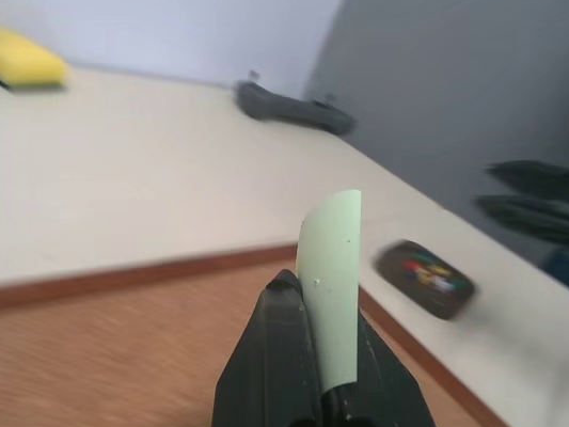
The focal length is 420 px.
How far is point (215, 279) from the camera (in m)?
0.288
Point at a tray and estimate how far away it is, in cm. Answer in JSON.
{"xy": [424, 278], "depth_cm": 40.6}
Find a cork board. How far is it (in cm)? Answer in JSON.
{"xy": [84, 367], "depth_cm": 19.8}
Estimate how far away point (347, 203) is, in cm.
8.1
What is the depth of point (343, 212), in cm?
8.0
